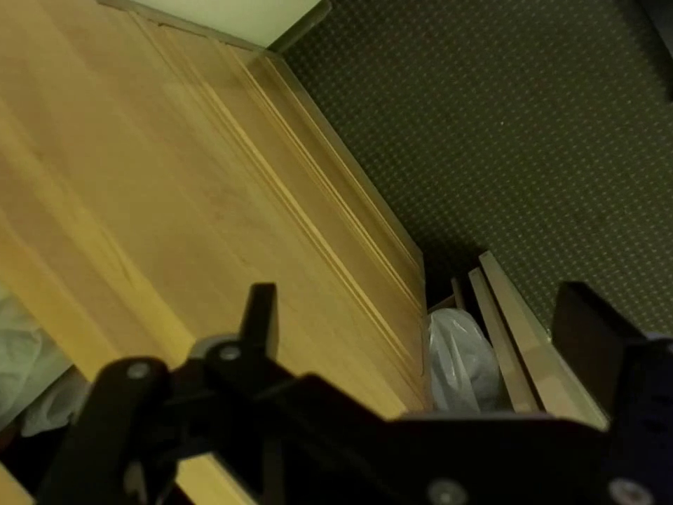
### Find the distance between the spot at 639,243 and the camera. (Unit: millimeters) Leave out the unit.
1367

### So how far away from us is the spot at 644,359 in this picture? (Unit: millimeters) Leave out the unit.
119

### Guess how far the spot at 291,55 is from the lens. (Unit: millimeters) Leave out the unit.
1350

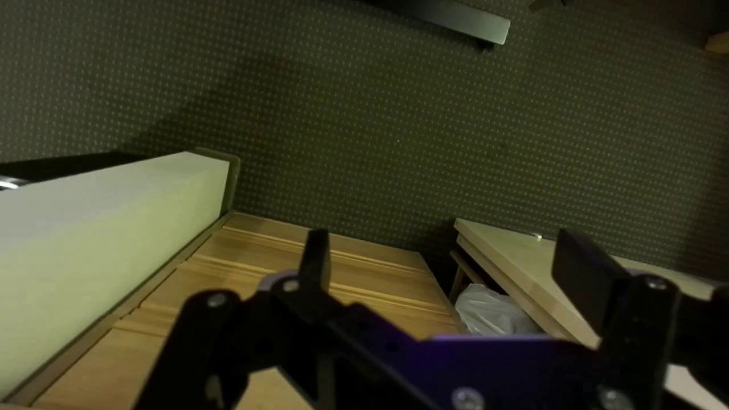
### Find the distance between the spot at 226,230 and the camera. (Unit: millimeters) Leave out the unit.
1179

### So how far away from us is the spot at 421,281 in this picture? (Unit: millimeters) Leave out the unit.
1175

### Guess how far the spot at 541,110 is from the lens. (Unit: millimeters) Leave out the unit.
1403

